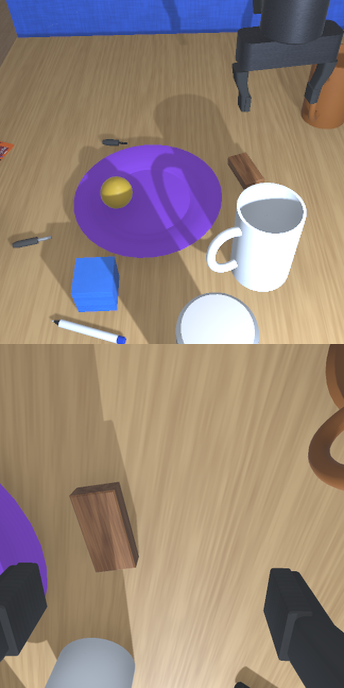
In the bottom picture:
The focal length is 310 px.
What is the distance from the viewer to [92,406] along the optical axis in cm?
18.3

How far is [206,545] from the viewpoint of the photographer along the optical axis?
22.2 centimetres

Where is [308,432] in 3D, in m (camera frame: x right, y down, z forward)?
(0.083, -0.051, 0.182)

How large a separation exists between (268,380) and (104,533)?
13.7cm

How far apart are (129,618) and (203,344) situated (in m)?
0.209

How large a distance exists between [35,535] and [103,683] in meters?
0.125

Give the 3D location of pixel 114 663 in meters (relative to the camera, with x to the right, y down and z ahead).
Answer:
(-0.048, 0.122, 0.256)

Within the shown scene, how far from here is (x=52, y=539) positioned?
22.7cm

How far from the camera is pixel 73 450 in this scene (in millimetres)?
196

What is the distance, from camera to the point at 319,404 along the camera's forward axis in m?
0.175

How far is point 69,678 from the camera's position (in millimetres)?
237

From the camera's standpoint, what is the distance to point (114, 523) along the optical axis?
0.200m

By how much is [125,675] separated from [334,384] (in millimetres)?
260

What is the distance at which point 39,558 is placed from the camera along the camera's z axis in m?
0.218

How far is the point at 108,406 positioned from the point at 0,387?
6.2 centimetres

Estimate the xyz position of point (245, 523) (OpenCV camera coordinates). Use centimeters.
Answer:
(5.2, 0.5, 21.2)

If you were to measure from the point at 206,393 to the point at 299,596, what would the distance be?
12.9cm

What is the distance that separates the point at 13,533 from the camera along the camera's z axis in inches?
8.35
